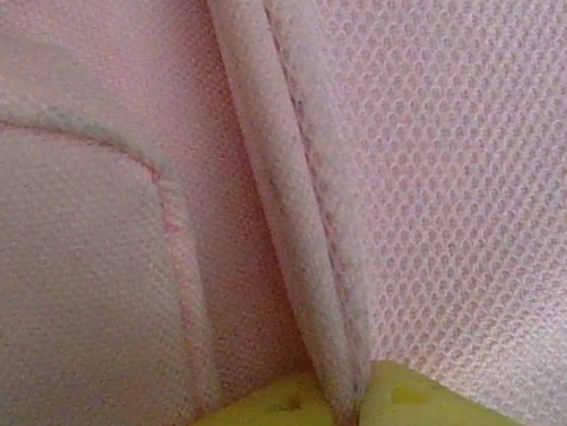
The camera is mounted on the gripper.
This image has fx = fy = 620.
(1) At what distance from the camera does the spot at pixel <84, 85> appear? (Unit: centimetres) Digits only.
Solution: 7.7
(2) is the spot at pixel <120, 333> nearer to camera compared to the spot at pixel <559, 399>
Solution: Yep
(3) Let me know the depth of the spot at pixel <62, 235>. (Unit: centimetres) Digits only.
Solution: 7.5
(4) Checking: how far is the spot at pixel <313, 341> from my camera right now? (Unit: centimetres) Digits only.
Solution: 8.3
